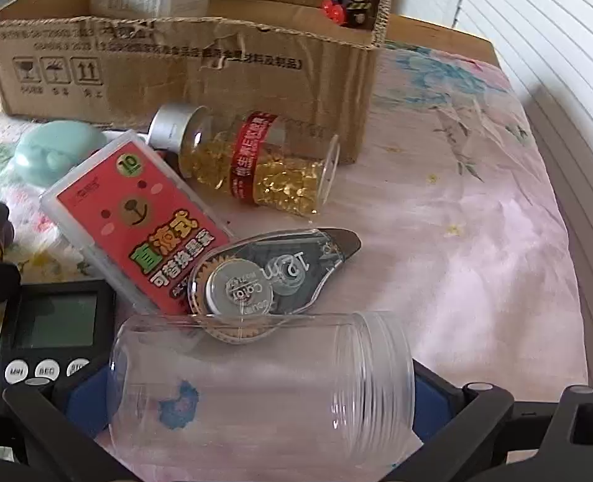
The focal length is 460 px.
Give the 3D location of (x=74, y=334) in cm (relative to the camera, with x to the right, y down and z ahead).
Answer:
(-9.1, 3.9, 17.3)

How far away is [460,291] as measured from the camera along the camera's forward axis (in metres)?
0.215

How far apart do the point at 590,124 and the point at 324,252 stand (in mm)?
376

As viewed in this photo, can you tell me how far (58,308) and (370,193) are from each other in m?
0.173

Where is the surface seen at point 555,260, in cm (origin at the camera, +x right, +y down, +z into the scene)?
(14.6, 1.0, 23.2)

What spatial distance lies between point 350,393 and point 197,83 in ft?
0.594

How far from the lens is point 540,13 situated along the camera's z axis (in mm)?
477

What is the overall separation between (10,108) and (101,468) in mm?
305

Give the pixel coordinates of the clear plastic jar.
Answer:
(264, 384)

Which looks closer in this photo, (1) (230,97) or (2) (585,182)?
(1) (230,97)

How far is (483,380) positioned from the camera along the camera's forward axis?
0.601 feet

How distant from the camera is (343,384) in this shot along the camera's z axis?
0.473ft

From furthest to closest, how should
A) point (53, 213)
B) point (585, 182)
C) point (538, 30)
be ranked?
point (538, 30), point (585, 182), point (53, 213)

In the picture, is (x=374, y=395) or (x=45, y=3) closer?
(x=374, y=395)

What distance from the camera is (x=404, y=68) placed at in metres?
0.369

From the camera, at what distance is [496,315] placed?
20.6 cm

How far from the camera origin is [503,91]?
0.367 m

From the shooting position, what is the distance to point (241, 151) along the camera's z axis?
0.702 ft
